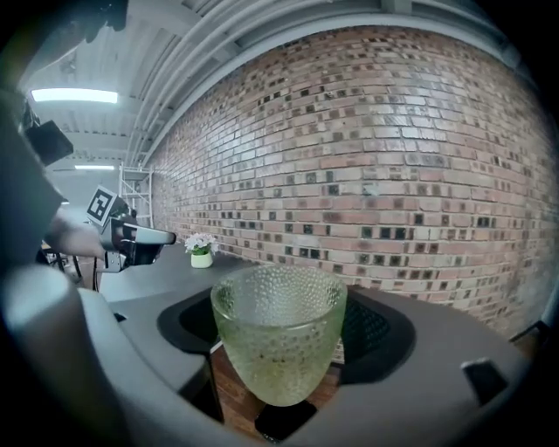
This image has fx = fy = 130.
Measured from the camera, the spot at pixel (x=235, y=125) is 30.7in away.
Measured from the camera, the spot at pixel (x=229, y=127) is 31.8in away.
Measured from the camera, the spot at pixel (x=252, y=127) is 28.1in away.
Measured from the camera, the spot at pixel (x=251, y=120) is 28.1in away.
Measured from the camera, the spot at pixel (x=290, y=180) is 25.1in away.
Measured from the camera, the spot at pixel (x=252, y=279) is 4.1in away.
